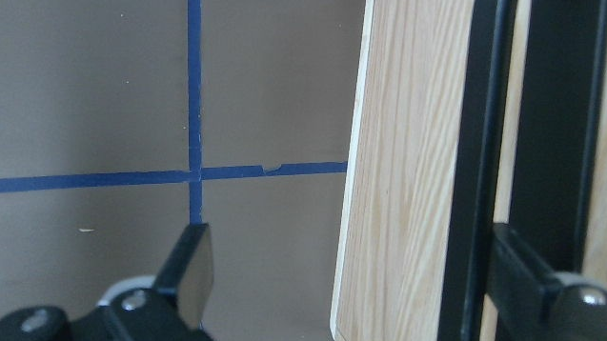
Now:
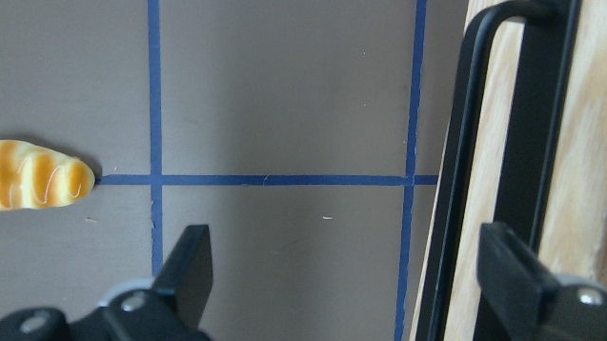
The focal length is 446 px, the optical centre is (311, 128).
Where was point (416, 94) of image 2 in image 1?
[196, 68]
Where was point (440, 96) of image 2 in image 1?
[227, 70]
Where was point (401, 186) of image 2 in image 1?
[184, 182]
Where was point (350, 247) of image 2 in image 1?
[122, 263]
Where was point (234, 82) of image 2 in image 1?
out of view
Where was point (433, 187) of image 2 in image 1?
[225, 181]
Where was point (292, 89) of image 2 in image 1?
[20, 61]
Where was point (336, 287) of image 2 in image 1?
hidden
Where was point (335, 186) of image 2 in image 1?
[95, 187]
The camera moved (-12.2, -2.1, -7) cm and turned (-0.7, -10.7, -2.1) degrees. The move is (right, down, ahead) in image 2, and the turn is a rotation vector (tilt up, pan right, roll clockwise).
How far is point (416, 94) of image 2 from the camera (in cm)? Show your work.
In image 1: (196, 68)
Lens distortion: small
Without the rotation = (196, 68) rotated by (0.7, 10.7, 2.1) degrees = (284, 62)
Shift in x = 284 − 416 = -132 px
Pixels from centre = 284 − 311 = -27 px
Depth = (focal length × move right − pixels from centre × move ahead) ÷ shift = (446 × (-12.2) − (-27) × (-7)) ÷ (-132) = (-5441.2 − 189) ÷ (-132) = -5630.2 ÷ (-132) = 42.7 cm
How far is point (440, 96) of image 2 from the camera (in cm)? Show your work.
In image 1: (227, 70)
Lens distortion: small
Without the rotation = (227, 70) rotated by (0.7, 10.7, 2.1) degrees = (313, 64)
Shift in x = 313 − 440 = -127 px
Pixels from centre = 313 − 311 = 2 px
Depth = (focal length × move right − pixels from centre × move ahead) ÷ shift = (446 × (-12.2) − 2 × (-7)) ÷ (-127) = (-5441.2 − (-14)) ÷ (-127) = -5427.2 ÷ (-127) = 42.7 cm
